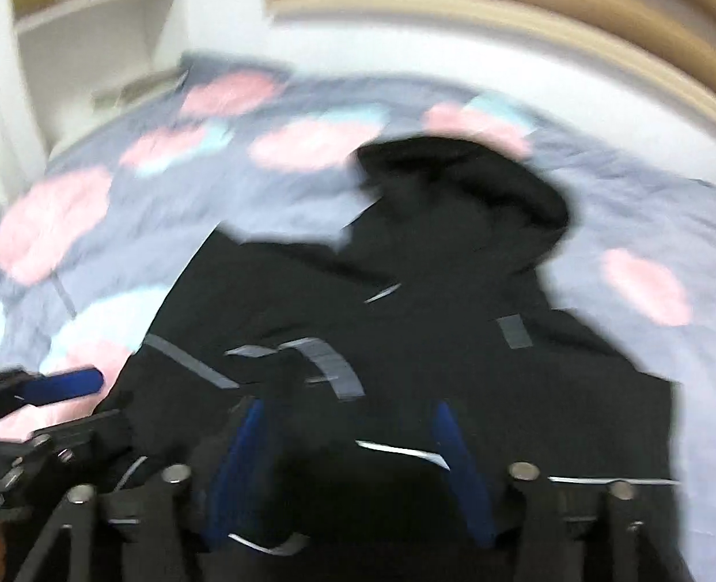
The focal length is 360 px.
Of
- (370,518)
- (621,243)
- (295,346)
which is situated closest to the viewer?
(370,518)

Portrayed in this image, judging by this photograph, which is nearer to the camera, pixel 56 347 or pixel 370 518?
pixel 370 518

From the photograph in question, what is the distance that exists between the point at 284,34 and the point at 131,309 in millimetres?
817

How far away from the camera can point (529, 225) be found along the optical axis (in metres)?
0.367

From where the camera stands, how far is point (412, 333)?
28.7 centimetres

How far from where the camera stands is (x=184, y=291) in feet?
0.987

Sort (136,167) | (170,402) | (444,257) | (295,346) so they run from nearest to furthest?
(170,402)
(295,346)
(444,257)
(136,167)

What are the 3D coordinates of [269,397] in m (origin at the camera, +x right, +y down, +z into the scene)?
(-0.064, 0.075, 0.240)

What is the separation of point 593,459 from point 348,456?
7.36 inches

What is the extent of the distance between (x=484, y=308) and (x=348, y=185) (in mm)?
256

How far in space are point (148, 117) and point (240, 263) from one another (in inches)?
26.10

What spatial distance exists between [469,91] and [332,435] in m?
0.762

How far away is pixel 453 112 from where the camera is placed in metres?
0.636

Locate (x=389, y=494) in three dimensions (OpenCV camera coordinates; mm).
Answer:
(20, 128, 197)

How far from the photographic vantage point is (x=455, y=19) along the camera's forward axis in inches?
23.43

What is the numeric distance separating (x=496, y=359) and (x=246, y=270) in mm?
239

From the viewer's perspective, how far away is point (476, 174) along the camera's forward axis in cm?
39.8

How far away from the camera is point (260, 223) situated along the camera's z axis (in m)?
0.405

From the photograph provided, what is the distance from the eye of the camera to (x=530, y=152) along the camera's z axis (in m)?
0.568

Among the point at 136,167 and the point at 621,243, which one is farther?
the point at 136,167

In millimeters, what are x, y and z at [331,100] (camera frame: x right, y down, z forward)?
(-56, -409, 682)

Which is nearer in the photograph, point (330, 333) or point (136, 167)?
point (330, 333)

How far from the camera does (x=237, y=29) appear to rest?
75.4 centimetres
